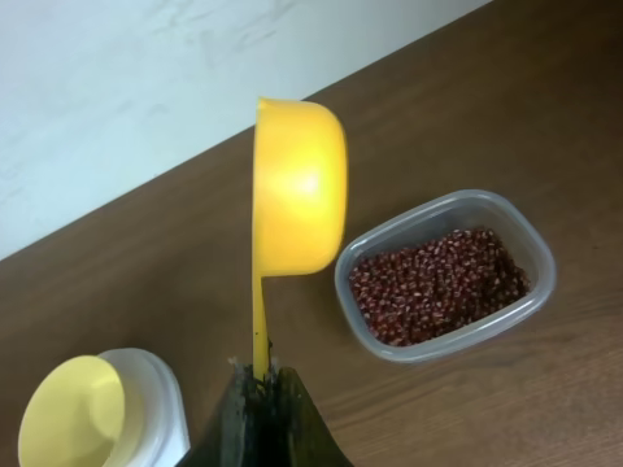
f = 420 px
The bowl at pixel x=471, y=208 measures 0.163 m across.
The bowl at pixel x=471, y=208 sits 0.368 m from the camera.
